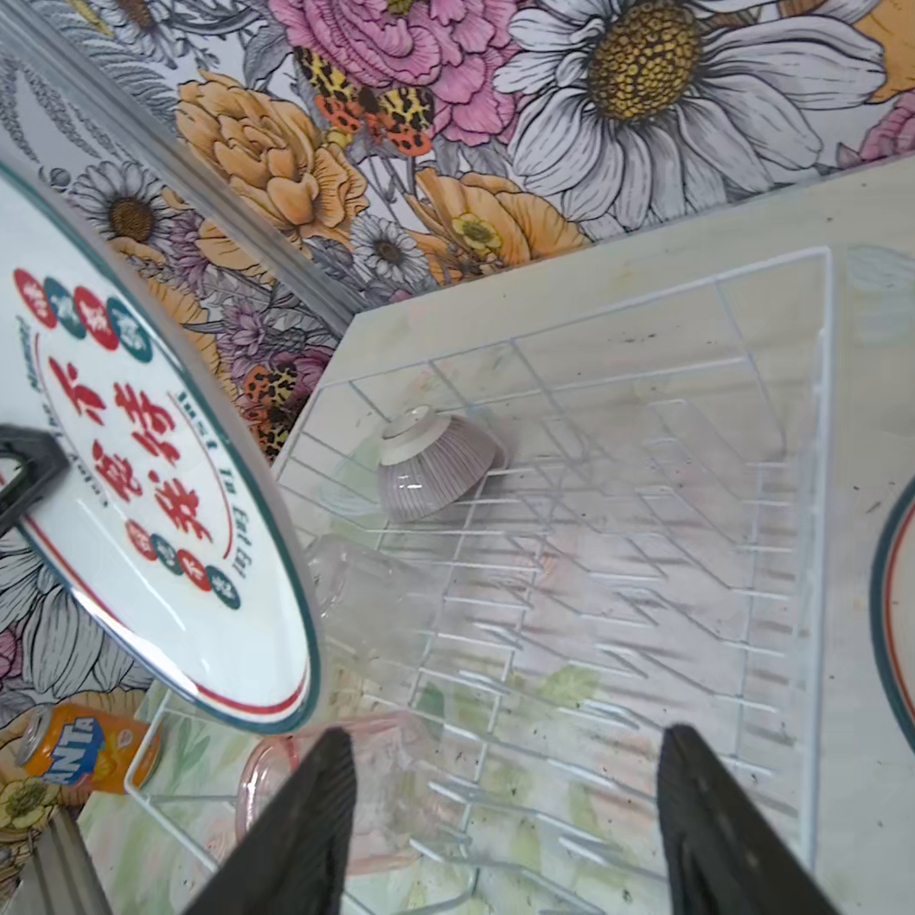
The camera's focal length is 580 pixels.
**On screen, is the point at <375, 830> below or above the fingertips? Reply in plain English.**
The point at <375, 830> appears below the fingertips in the photo.

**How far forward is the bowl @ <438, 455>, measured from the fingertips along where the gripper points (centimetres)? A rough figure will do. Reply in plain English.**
Roughly 35 centimeters.

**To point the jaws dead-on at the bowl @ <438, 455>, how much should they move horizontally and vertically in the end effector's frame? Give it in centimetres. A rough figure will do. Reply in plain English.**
You'd move 5 centimeters to the left and 14 centimeters down.

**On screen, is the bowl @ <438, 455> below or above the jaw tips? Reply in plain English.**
In the photo, the bowl @ <438, 455> is above the jaw tips.

